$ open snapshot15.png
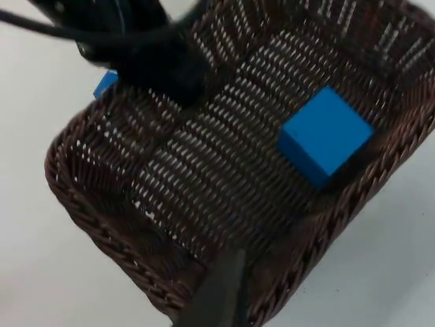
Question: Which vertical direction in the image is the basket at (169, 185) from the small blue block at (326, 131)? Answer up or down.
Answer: down

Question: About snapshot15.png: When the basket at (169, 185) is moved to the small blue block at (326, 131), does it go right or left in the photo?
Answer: right

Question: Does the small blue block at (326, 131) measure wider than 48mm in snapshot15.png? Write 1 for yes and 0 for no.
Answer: 1

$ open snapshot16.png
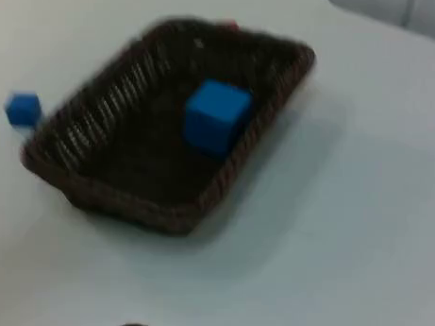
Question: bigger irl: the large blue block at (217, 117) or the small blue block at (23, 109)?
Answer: large blue block

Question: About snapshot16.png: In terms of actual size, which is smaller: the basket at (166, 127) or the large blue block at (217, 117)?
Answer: large blue block

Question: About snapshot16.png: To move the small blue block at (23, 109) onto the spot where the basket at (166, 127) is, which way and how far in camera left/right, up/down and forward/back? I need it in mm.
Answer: right by 156, then down by 21, then back by 14

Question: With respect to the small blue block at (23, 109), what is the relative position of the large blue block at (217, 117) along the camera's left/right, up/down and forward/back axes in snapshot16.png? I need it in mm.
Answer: right by 202, then down by 24, then back by 93

